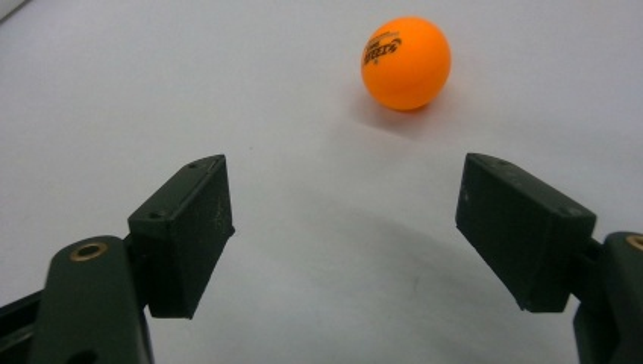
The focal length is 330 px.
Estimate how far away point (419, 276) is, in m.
0.124
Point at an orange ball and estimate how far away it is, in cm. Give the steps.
Pixel: (407, 53)
Opposite edges: (361, 63), (449, 63)
Span in the image = 449 - 361 = 88 px
Physical span ~ 3.7 cm
Distance from the camera = focal length * physical span / span in the image = 330 * 3.7 / 88 = 13.9 cm
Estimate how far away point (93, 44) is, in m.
0.253
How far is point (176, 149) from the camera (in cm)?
18.1
